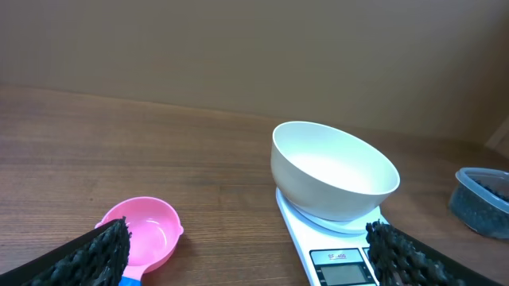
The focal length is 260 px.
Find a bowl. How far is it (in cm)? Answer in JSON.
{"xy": [336, 177], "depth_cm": 39.8}
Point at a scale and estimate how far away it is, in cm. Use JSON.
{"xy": [329, 241], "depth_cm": 30.3}
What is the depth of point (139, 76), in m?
0.56
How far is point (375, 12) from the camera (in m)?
0.59
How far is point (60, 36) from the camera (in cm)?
49.0
